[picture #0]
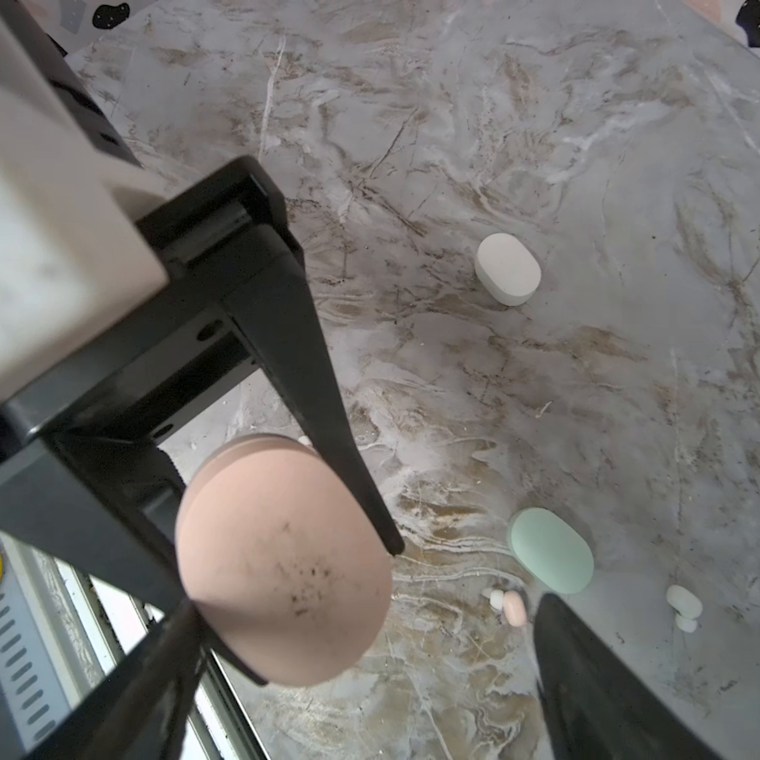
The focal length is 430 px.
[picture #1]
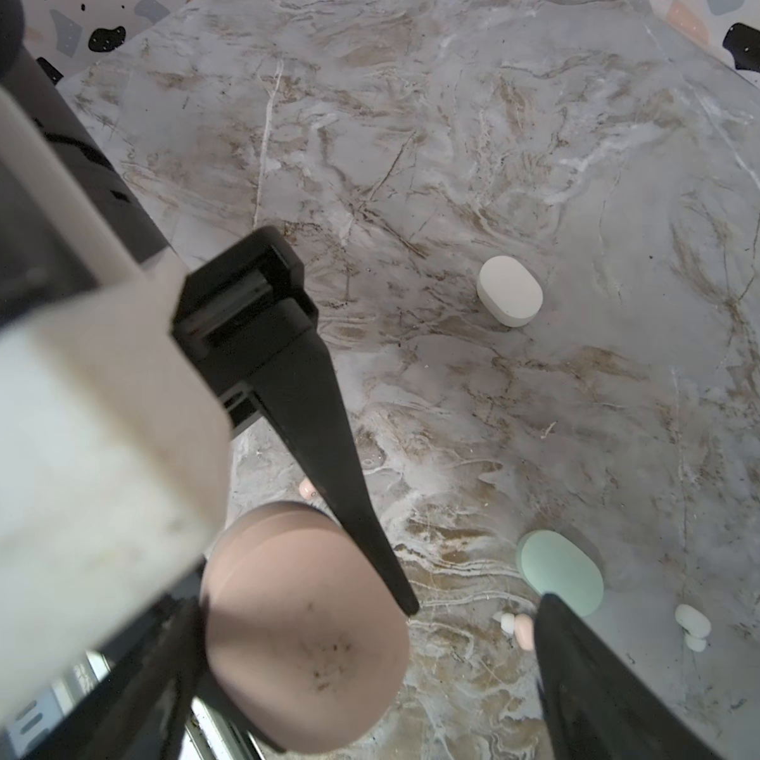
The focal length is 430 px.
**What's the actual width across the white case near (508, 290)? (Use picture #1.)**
Approx. 5.9 centimeters

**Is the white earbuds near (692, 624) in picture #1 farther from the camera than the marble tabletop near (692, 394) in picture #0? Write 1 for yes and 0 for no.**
0

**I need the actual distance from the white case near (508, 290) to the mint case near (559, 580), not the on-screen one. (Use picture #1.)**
Approx. 21.1 centimeters

